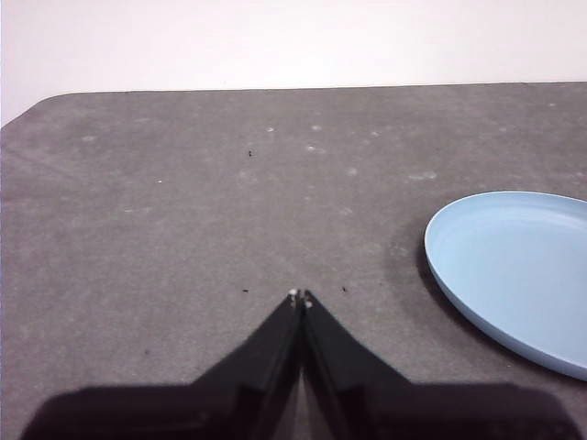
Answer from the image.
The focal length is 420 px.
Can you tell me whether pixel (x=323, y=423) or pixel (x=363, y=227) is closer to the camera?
Pixel (x=323, y=423)
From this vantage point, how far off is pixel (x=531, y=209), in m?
0.380 metres
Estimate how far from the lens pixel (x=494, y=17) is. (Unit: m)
0.721 metres
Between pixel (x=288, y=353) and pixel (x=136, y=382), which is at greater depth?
Pixel (x=136, y=382)
